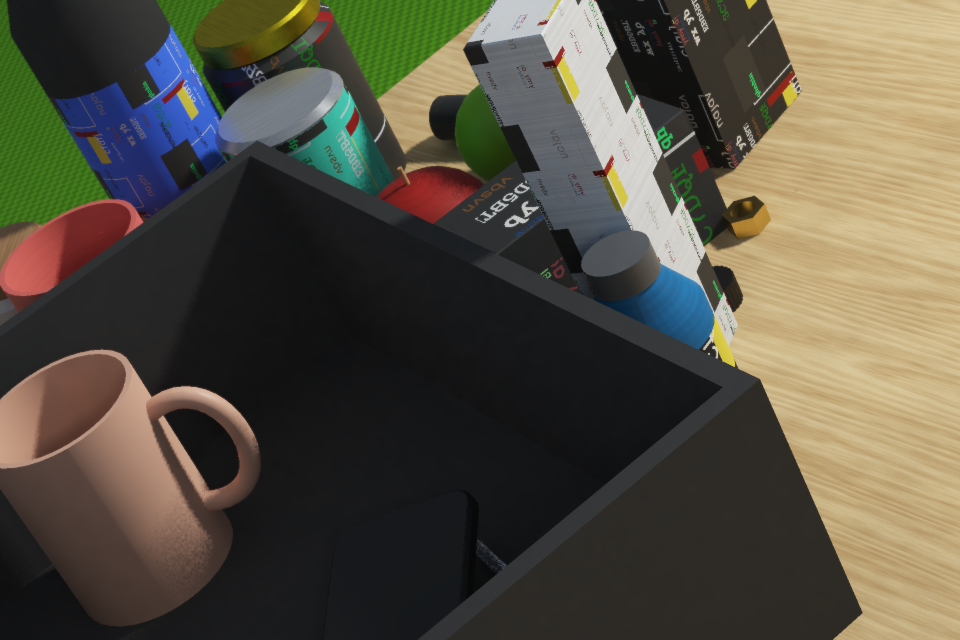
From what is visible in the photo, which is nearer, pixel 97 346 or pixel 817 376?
pixel 817 376

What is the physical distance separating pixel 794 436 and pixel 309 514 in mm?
239

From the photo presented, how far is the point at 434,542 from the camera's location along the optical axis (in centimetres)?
93.8

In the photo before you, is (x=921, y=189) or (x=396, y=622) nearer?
(x=396, y=622)

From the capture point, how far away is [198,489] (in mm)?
1042

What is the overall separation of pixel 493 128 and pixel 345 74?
101mm

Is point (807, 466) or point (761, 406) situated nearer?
point (761, 406)

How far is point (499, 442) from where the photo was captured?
103.5 cm

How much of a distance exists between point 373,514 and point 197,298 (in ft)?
0.516

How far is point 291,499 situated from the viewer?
42.05 inches

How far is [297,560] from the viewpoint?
102.7 cm

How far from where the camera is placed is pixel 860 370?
973mm

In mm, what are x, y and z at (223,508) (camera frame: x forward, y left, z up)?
(1047, 120, -88)

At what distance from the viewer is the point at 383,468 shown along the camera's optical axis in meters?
1.057

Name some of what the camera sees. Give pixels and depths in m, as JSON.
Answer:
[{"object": "mug", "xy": [118, 484], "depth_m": 1.001}, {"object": "box", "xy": [584, 137], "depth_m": 0.929}]

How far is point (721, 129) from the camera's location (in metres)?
1.133

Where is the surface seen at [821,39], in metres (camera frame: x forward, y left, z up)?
(1.214, -0.185, 0.152)

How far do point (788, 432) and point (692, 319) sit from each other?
81 mm
